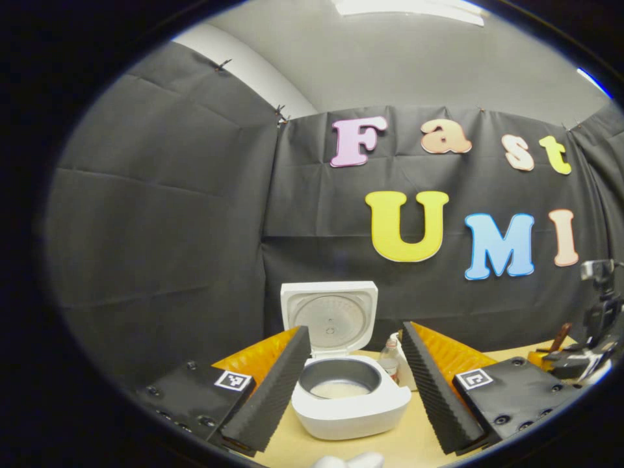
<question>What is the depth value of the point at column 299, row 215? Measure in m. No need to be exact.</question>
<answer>0.98 meters</answer>
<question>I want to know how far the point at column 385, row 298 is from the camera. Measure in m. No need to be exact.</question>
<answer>0.78 meters</answer>
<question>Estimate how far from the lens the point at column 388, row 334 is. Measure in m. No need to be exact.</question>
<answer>0.76 meters</answer>
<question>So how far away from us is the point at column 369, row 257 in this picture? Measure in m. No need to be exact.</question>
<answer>0.83 meters</answer>
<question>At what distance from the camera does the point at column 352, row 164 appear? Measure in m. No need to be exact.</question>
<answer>0.92 meters</answer>
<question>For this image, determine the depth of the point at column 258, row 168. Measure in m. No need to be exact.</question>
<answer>1.01 meters</answer>
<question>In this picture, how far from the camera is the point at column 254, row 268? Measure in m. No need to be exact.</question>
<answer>0.96 meters</answer>
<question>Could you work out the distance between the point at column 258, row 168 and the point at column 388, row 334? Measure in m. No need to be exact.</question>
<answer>1.10 meters</answer>
